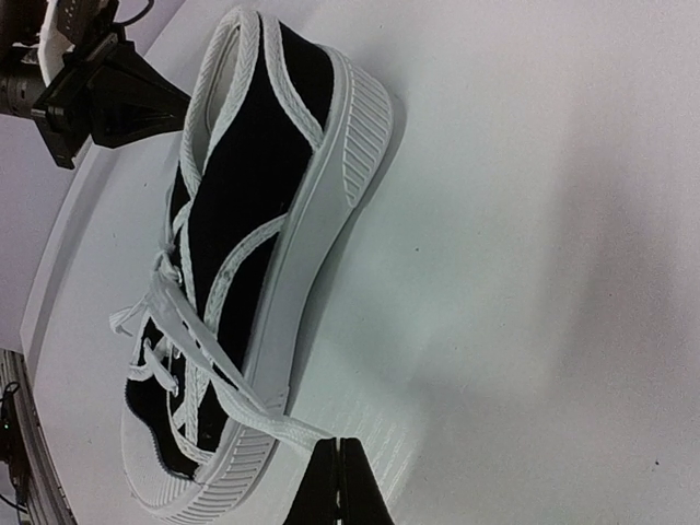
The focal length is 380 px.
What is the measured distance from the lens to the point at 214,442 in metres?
0.131

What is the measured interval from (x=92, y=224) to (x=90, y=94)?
24.5 cm

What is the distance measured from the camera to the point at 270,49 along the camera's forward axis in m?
0.121

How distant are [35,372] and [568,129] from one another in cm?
62.0

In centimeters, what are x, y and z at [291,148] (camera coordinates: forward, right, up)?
(13.1, -1.8, 4.2)

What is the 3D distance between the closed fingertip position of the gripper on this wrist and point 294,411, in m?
0.070

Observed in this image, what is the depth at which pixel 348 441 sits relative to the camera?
88mm

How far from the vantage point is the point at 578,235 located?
119 mm

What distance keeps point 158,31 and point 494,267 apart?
71.4 centimetres

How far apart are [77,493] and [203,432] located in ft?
0.932

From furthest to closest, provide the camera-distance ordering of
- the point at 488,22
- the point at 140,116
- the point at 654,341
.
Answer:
the point at 140,116 → the point at 488,22 → the point at 654,341

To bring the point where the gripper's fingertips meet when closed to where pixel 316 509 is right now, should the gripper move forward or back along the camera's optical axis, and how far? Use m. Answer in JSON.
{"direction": "back", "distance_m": 0.032}

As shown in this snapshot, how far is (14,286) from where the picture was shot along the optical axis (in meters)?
0.479

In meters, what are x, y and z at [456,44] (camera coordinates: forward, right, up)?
(0.175, 0.062, 0.119)

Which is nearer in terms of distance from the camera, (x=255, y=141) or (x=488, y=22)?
(x=255, y=141)

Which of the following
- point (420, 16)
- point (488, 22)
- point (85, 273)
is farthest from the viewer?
point (85, 273)

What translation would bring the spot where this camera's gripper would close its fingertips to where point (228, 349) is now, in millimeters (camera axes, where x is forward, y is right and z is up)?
(36, -41, 21)

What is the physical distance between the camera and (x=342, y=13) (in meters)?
0.240

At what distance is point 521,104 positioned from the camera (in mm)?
145

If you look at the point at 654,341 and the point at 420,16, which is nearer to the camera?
the point at 654,341

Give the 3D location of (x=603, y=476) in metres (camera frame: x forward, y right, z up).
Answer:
(0.089, 0.086, -0.070)

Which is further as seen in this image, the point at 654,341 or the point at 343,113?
the point at 343,113

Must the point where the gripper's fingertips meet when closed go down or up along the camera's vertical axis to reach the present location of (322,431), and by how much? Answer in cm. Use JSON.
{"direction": "down", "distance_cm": 1.9}

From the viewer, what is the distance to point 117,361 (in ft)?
0.836

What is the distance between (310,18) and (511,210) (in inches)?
9.36

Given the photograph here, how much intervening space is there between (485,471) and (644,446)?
57mm

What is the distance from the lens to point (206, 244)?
123 millimetres
